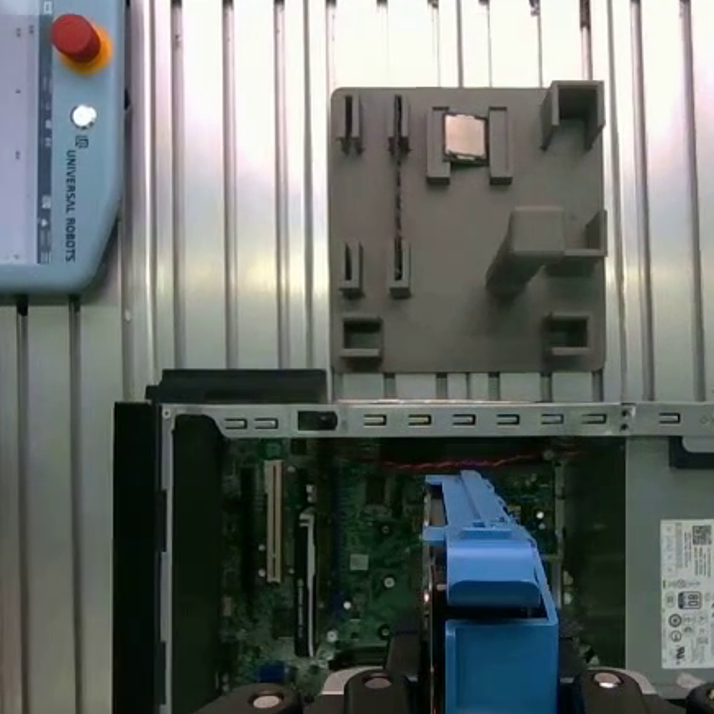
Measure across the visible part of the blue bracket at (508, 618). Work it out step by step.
Actual span: about 2.1 cm
Endpoints: (446, 624), (555, 614)
Apparent span = sqrt((555 - 446)^2 + (624 - 614)^2) = 109 px
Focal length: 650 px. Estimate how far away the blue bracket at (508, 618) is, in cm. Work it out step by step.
Distance = focal length * actual span / apparent span = 650 * 2.1 / 109 = 12.5 cm
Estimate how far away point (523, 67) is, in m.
0.507
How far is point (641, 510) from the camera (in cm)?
33.9
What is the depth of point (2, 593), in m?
0.486
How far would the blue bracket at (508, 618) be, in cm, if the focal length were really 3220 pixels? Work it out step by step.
Distance = focal length * actual span / apparent span = 3220 * 2.1 / 109 = 62.0 cm
